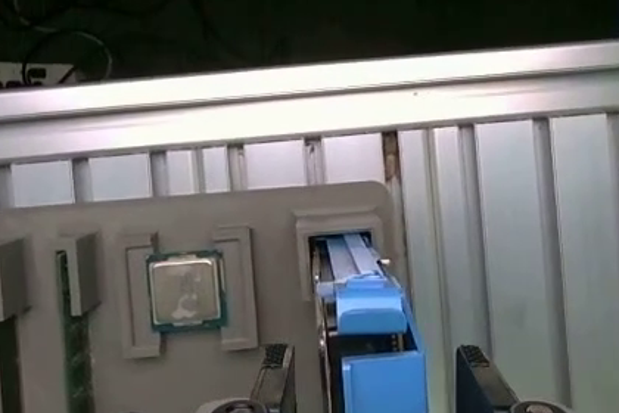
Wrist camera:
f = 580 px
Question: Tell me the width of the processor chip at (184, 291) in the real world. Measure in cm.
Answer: About 4 cm.

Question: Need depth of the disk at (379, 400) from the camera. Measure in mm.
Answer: 142 mm or so.

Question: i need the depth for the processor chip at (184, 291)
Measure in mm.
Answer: Approximately 279 mm.

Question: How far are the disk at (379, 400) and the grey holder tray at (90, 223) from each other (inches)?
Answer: Close to 8 in.

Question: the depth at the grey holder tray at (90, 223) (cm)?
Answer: Looks like 29 cm.

